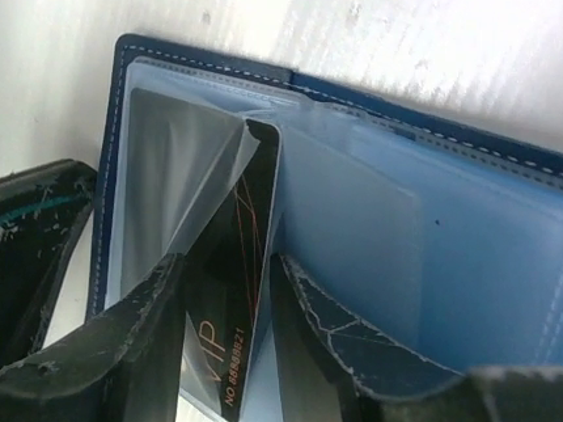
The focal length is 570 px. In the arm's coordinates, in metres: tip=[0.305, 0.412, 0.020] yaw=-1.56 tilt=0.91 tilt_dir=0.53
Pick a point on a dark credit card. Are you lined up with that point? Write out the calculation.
Dark credit card: at (246, 211)
Going straight down, the gripper lands at: (226, 263)
Gap right in the image ≈ 0.009 m
Gap up in the image ≈ 0.015 m
Image right, in the arm's axes = (cos(yaw), sin(yaw)) = (cos(-1.56), sin(-1.56)) = (0.011, -1.000)
Image up, in the arm's axes = (-sin(yaw), cos(yaw)) = (1.000, 0.011)
Move = gap right × image right + gap up × image up = 0.009 × (0.011, -1.000) + 0.015 × (1.000, 0.011) = (0.015, -0.009) m
New position = tip + move = (0.305, 0.412) + (0.015, -0.009) = (0.320, 0.403) m
Distance to move = √(0.015² + (-0.009)²) = 0.017 m
Lined up (within 0.02 m)? 0.017 < 0.02, so yes
